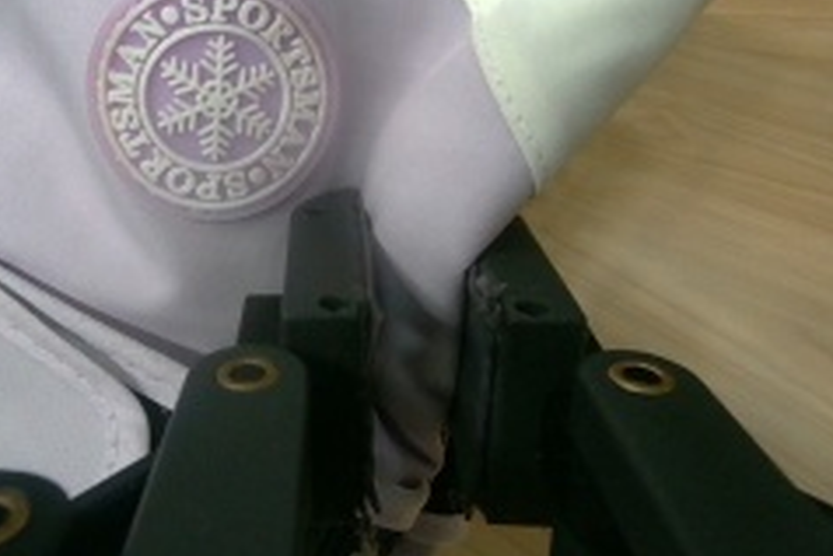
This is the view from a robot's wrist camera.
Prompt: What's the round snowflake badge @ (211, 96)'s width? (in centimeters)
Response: Around 2.8 centimeters.

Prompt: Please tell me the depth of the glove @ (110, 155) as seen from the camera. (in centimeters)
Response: Around 9.4 centimeters.

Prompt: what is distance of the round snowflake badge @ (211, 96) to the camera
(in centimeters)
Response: Around 9.1 centimeters.

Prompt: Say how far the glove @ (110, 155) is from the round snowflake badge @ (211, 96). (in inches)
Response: Around 0.6 inches.

